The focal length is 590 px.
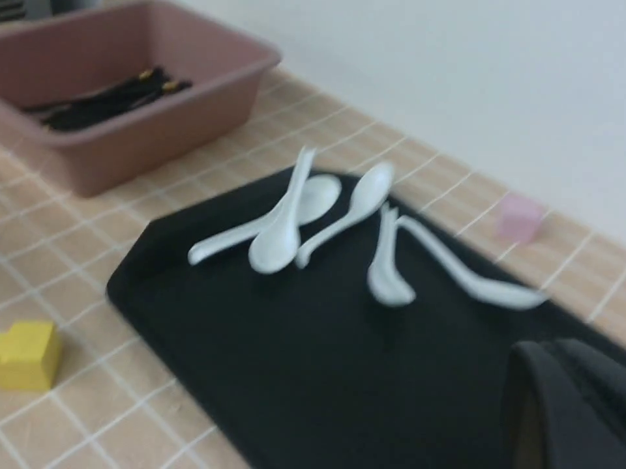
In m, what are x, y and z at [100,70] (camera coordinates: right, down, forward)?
(-0.259, -0.200, 0.730)

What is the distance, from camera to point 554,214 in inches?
25.91

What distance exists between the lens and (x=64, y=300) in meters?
0.49

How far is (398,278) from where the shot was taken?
528 mm

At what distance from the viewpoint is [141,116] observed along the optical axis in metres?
0.55

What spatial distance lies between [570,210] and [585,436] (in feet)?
2.06

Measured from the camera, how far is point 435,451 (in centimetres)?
41.6

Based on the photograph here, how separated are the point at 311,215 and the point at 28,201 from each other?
280 mm

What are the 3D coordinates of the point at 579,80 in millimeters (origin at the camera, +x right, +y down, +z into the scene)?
(263, -152, 589)

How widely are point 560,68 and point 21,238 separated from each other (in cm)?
54.4

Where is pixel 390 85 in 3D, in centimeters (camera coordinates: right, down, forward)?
(9.7, -18.8, 74.9)

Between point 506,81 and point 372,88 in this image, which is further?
point 372,88

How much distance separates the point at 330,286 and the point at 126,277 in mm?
176

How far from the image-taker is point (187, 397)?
0.43 metres

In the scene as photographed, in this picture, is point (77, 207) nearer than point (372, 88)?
Yes

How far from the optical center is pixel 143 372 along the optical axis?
445 millimetres

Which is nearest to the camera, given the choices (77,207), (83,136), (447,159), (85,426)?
(85,426)

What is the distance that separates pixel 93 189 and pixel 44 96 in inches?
6.53

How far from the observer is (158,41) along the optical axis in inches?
31.08

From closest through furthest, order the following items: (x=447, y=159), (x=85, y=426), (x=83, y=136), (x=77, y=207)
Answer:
(x=85, y=426) → (x=83, y=136) → (x=77, y=207) → (x=447, y=159)

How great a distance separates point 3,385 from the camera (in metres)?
0.42

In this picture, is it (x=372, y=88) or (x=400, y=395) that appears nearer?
(x=400, y=395)

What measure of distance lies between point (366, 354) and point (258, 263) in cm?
12.1
